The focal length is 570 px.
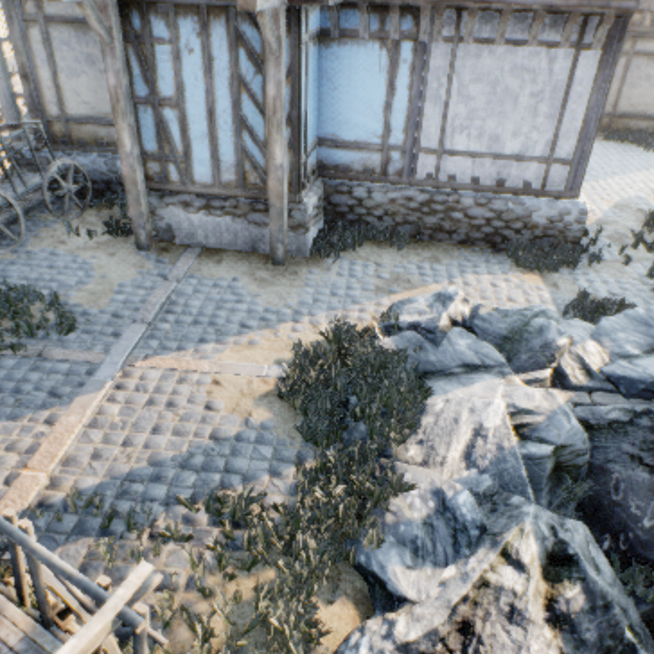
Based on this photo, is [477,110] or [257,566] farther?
[477,110]

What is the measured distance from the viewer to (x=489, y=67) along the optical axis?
34.1ft

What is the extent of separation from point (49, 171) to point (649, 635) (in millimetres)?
12322

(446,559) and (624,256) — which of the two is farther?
(624,256)

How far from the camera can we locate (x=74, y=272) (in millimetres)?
10140

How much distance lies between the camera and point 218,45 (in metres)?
9.53

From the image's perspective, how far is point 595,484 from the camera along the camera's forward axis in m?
6.90

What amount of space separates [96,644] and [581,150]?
10808 millimetres

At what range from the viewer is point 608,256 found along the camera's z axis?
1146 centimetres

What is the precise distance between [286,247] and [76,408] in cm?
500

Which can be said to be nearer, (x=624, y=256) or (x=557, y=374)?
(x=557, y=374)

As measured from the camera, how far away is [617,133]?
19.6 metres

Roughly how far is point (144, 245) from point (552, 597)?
9.02 meters

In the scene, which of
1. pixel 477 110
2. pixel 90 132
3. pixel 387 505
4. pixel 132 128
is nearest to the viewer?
pixel 387 505

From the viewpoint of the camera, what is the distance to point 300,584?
4.82m

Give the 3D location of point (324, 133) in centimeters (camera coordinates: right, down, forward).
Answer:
(-6, -359, 1142)

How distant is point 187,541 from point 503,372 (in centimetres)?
453

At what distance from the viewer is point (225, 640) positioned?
14.4 ft

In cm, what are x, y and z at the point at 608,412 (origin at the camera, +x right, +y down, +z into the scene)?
(357, 112, 724)

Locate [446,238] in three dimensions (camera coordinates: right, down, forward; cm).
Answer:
(237, -169, 1173)

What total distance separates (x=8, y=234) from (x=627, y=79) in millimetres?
18362

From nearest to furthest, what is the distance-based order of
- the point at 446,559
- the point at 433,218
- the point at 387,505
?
1. the point at 446,559
2. the point at 387,505
3. the point at 433,218

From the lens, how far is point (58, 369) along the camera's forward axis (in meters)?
7.64
